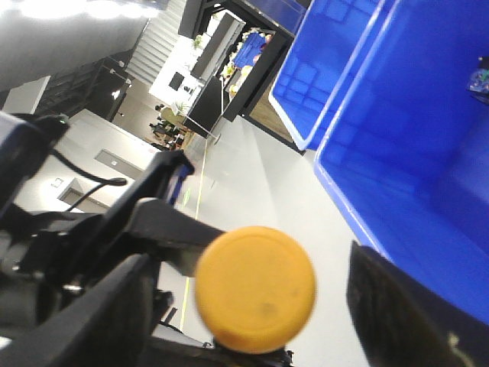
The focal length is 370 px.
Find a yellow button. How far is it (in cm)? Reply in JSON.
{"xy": [255, 283], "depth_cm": 11.6}
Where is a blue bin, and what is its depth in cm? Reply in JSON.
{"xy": [401, 164], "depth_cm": 47.0}
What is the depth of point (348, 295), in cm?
11.7
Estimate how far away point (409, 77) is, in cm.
43.2
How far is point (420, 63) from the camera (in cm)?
42.7
